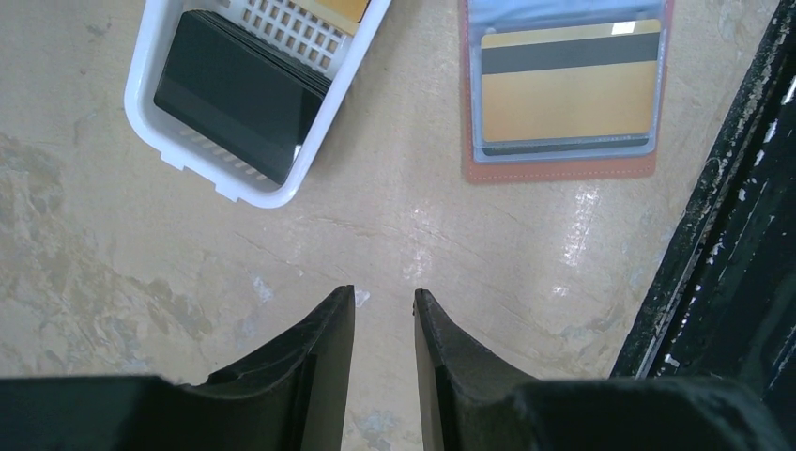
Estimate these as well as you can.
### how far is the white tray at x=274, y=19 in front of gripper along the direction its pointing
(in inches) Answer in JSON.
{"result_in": 6.2}

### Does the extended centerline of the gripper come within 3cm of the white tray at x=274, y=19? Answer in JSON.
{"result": false}

